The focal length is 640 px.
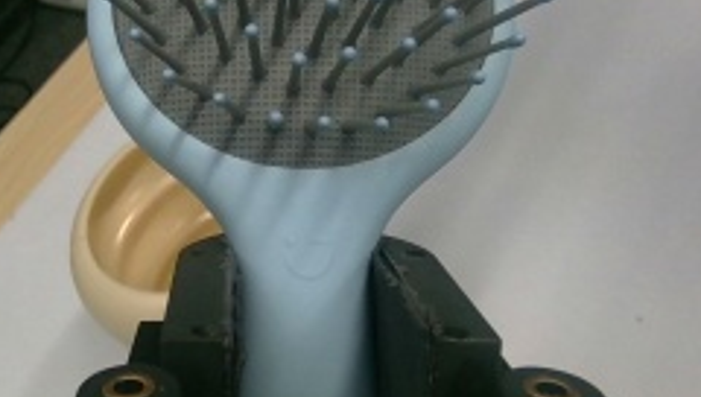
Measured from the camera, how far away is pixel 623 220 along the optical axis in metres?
0.300

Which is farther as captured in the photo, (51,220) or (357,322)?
(51,220)

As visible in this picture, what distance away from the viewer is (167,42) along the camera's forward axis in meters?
0.078

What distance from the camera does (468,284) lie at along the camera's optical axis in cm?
29.1

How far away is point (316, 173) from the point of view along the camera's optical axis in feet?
0.270

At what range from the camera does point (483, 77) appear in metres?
0.087

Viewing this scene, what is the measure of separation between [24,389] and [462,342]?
0.295 metres

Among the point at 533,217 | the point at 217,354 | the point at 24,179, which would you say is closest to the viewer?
the point at 217,354

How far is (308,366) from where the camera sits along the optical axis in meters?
0.082

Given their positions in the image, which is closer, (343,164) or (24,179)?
(343,164)

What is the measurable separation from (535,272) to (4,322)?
27.1 cm

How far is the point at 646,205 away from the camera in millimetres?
302

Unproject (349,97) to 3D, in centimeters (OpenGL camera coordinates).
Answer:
(-0.1, 1.3, -8.3)

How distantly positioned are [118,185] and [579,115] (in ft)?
0.746

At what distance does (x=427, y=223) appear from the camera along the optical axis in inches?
12.37

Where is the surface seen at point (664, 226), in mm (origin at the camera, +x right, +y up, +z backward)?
(132, -13, -295)

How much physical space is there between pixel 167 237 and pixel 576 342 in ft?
0.562

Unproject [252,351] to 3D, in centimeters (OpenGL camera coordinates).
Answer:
(-1.4, -2.1, -8.6)

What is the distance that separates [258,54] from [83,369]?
26.8cm

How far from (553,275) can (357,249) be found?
222 millimetres

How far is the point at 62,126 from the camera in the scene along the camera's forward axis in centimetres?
44.2

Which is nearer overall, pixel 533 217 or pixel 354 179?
pixel 354 179

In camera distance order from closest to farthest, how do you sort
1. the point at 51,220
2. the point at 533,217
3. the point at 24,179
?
the point at 533,217 < the point at 51,220 < the point at 24,179
